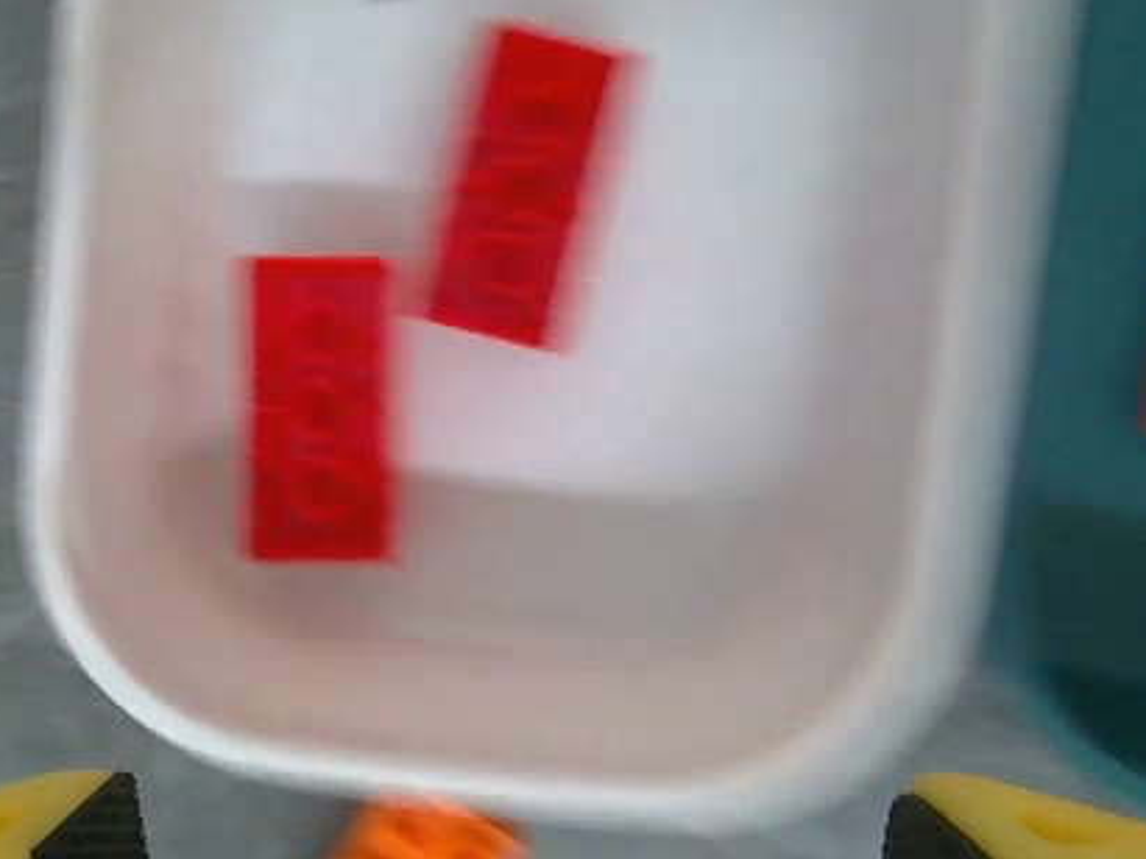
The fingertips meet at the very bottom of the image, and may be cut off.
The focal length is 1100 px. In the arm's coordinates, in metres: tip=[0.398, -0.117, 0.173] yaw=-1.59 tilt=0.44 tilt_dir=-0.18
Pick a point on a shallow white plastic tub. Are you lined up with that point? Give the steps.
Shallow white plastic tub: pixel (62, 472)
Spot straight below the gripper: (469, 556)
Offset right in the image ≈ -0.071 m
Offset up in the image ≈ 0.025 m
Image right, in the arm's axes = (cos(yaw), sin(yaw)) = (cos(-1.59), sin(-1.59)) = (-0.019, -1.000)
Image up, in the arm's axes = (-sin(yaw), cos(yaw)) = (1.000, -0.019)
Move = offset right × image right + offset up × image up = -0.071 × (-0.019, -1.000) + 0.025 × (1.000, -0.019) = (0.026, 0.071) m
Goal = tip + move = (0.398, -0.117) + (0.026, 0.071) = (0.424, -0.046) m
Distance to move = √(0.026² + 0.071²) = 0.076 m
Lined up (within 0.02 m)? 0.076 ≥ 0.02, so no
